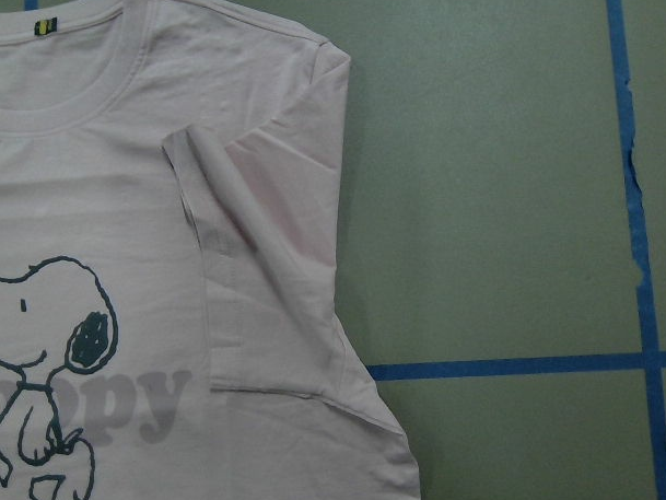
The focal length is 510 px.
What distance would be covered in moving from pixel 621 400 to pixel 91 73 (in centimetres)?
40.8

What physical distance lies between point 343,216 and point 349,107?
0.073 meters

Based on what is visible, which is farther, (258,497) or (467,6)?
(467,6)

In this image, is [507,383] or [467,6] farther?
[467,6]

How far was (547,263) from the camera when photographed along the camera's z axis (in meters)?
0.319

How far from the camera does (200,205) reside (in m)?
0.334

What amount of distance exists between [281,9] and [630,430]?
35.3cm

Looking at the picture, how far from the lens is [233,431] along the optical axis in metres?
0.321

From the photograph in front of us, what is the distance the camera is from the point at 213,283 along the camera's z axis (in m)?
0.331

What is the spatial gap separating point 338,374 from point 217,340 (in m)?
0.081

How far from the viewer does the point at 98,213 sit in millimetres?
341

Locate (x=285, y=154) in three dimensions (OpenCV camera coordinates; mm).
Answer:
(-31, -63, 336)

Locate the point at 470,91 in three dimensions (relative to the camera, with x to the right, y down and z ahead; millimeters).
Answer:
(91, -105, 333)

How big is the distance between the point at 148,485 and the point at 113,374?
0.073 meters

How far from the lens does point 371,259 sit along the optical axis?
328 mm

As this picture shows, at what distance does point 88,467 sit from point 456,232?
0.281 m

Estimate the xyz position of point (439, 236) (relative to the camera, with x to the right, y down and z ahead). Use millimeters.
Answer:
(68, -8, 326)

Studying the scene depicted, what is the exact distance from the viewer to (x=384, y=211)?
1.082ft

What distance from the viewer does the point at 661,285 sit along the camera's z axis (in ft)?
1.029

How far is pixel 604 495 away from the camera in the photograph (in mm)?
305
